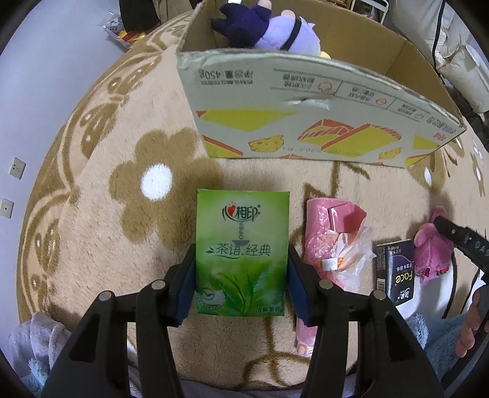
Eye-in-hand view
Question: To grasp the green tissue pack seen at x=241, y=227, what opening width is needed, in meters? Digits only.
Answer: 0.047

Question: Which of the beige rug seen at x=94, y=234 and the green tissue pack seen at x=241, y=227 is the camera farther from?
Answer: beige rug

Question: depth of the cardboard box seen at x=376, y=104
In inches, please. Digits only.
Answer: 3.2

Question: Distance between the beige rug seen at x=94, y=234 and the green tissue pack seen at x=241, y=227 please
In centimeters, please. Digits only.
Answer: 16.1

